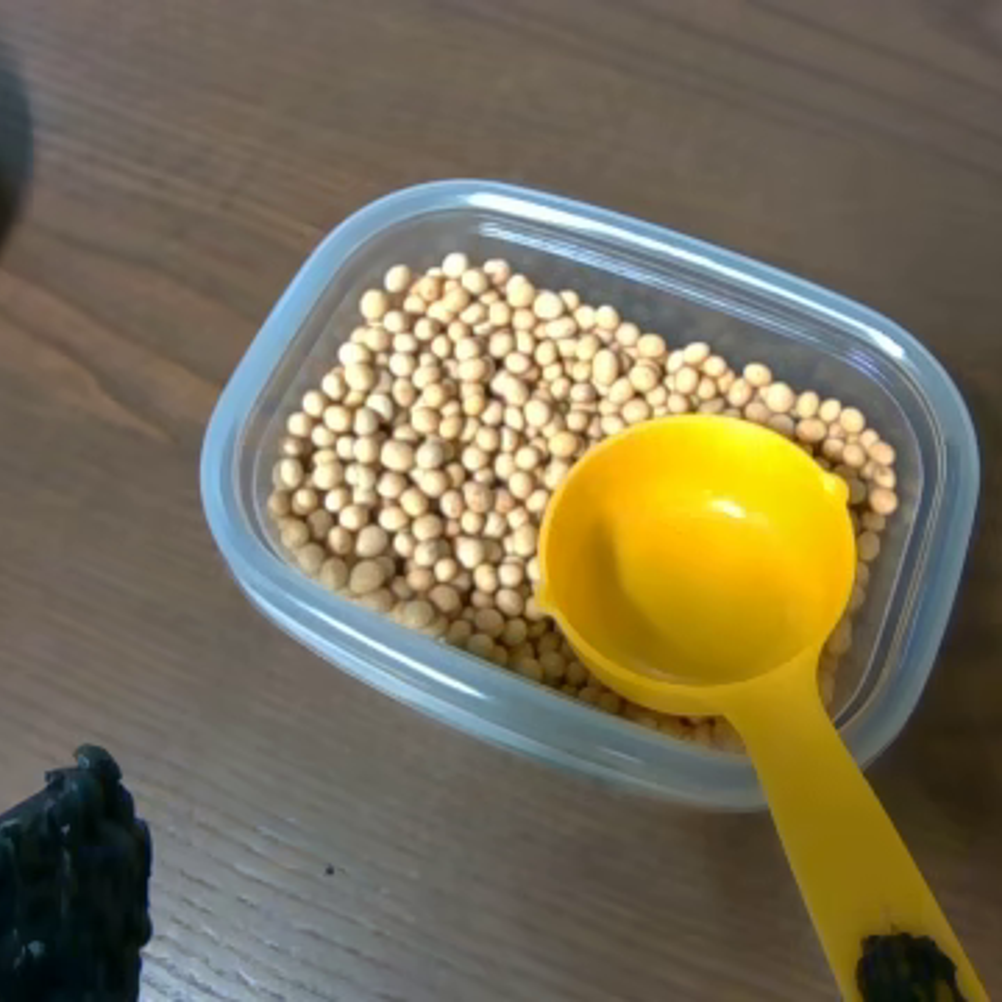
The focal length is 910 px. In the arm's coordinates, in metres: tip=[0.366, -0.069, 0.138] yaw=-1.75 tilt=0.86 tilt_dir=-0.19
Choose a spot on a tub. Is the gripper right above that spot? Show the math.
Tub: at (516, 705)
Spot straight below the gripper: (553, 874)
Offset right in the picture ≈ -0.007 m
Offset up in the picture ≈ 0.028 m
Picture right, in the arm's axes = (cos(yaw), sin(yaw)) = (cos(-1.75), sin(-1.75)) = (-0.178, -0.984)
Picture up, in the arm's axes = (-sin(yaw), cos(yaw)) = (0.984, -0.178)
Move = offset right * picture right + offset up * picture up = -0.007 * (-0.178, -0.984) + 0.028 * (0.984, -0.178) = (0.029, 0.002) m
New position = tip + move = (0.366, -0.069) + (0.029, 0.002) = (0.395, -0.067) m
Distance to move = sqrt(0.029^2 + 0.002^2) = 0.029 m
Lined up (within 0.02 m)? 0.029 >= 0.02, so no
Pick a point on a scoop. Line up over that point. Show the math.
Scoop: at (708, 569)
Spot straight below the gripper: (553, 874)
Offset right in the picture ≈ 0.036 m
Offset up in the picture ≈ 0.065 m
Picture right, in the arm's axes = (cos(yaw), sin(yaw)) = (cos(-1.75), sin(-1.75)) = (-0.178, -0.984)
Picture up, in the arm's axes = (-sin(yaw), cos(yaw)) = (0.984, -0.178)
Move = offset right * picture right + offset up * picture up = 0.036 * (-0.178, -0.984) + 0.065 * (0.984, -0.178) = (0.058, -0.047) m
New position = tip + move = (0.366, -0.069) + (0.058, -0.047) = (0.424, -0.116) m
Distance to move = sqrt(0.058^2 + (-0.047)^2) = 0.075 m
Lined up before the move (within 0.02 m)? 0.075 >= 0.02, so no
